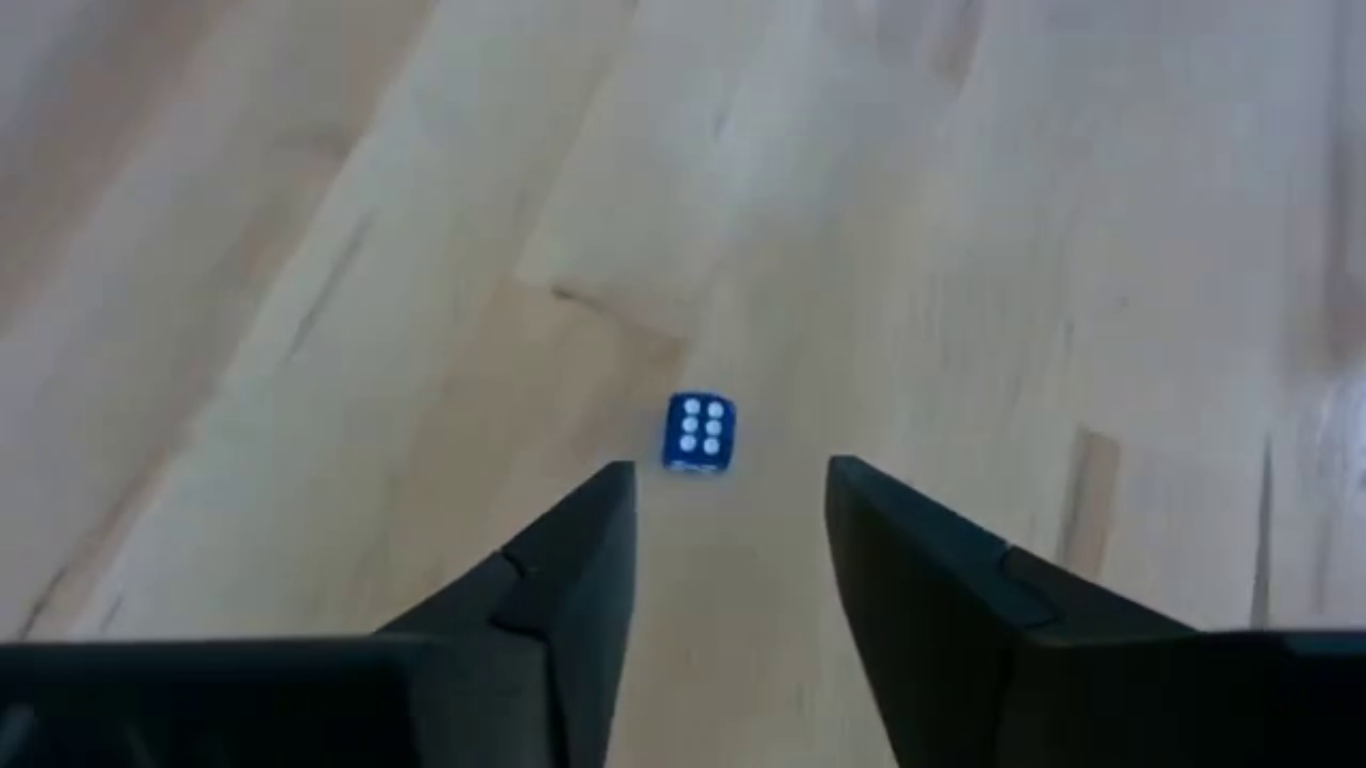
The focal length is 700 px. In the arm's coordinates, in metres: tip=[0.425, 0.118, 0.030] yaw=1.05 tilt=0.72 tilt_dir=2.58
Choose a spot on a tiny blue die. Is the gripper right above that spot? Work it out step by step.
Tiny blue die: pixel (699, 423)
Going straight down, the gripper lands at: (724, 532)
Error right in the picture ≈ -0.006 m
Error up in the picture ≈ 0.018 m
Picture right, in the arm's axes = (cos(yaw), sin(yaw)) = (cos(1.05), sin(1.05)) = (0.498, 0.867)
Picture up, in the arm's axes = (-sin(yaw), cos(yaw)) = (-0.867, 0.498)
Move = error right * picture right + error up * picture up = -0.006 * (0.498, 0.867) + 0.018 * (-0.867, 0.498) = (-0.019, 0.004) m
New position = tip + move = (0.425, 0.118) + (-0.019, 0.004) = (0.406, 0.122) m
Length of the move = sqrt((-0.019)^2 + 0.004^2) = 0.019 m
Lined up (within 0.02 m)? 0.019 < 0.02, so yes
